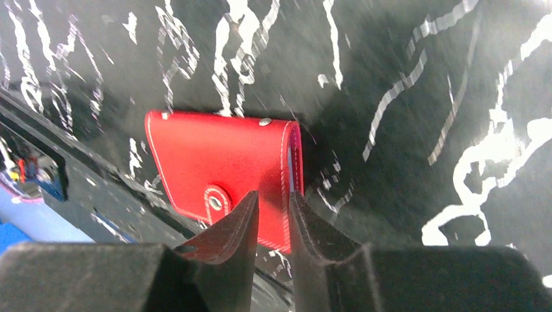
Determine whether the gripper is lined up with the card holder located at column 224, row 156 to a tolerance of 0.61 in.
No.
